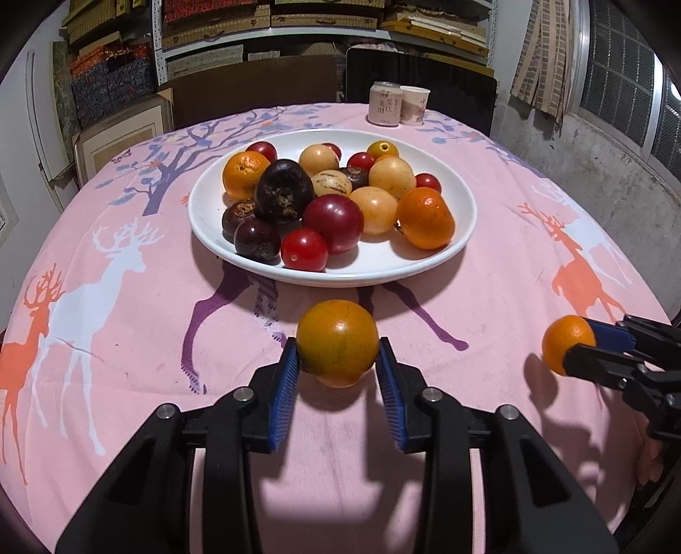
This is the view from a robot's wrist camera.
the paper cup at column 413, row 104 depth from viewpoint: 16.9 inches
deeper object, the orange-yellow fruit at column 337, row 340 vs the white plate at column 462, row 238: the white plate
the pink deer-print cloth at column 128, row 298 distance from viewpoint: 6.2 inches
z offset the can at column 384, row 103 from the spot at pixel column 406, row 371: 12.5 inches
